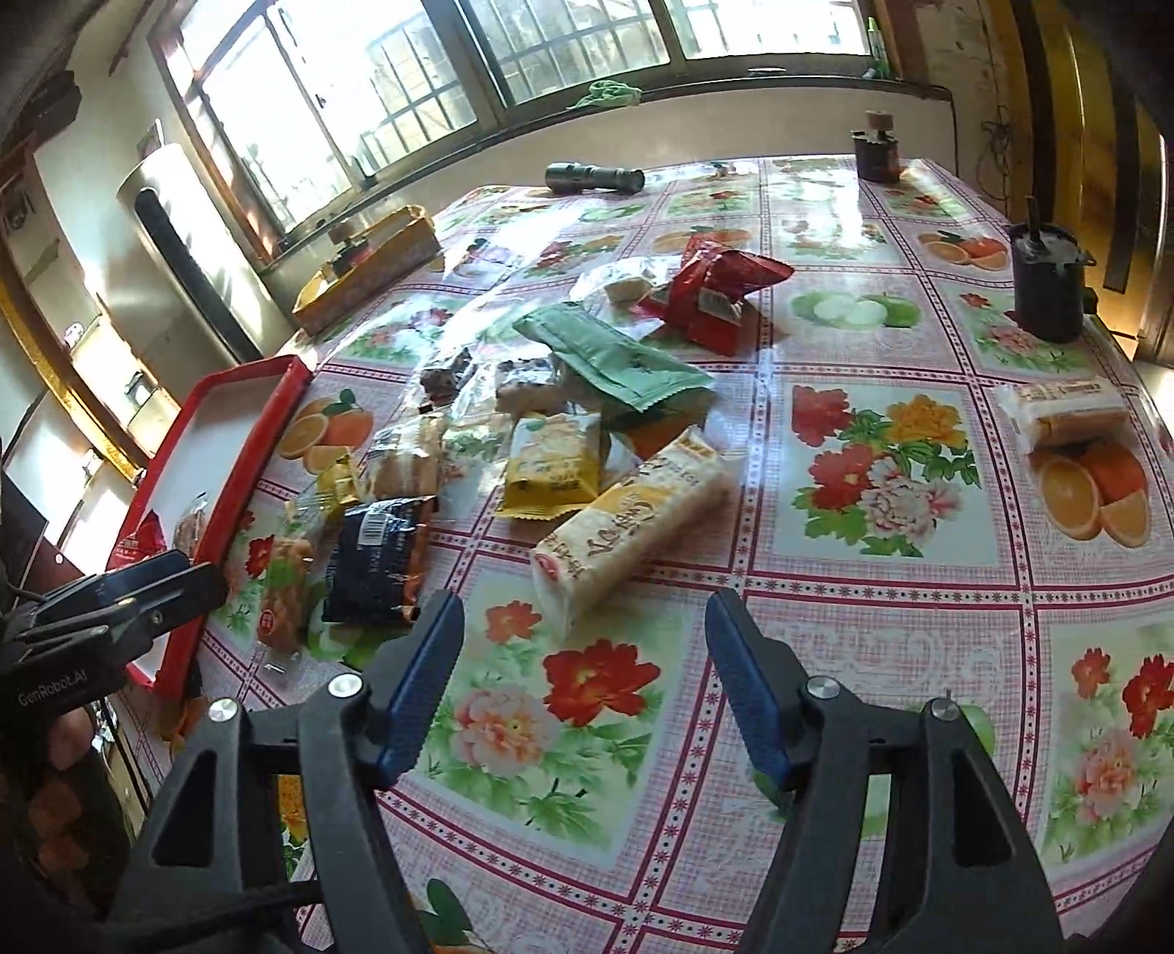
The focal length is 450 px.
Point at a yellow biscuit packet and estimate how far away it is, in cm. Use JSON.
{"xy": [552, 472], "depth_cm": 20.1}
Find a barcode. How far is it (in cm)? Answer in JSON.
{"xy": [373, 528], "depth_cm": 20.3}
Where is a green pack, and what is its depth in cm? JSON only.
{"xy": [625, 369], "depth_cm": 22.6}
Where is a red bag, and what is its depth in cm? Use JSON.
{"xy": [703, 303], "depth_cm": 23.4}
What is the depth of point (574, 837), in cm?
11.3
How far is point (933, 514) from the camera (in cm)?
13.8
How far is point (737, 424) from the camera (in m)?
0.202
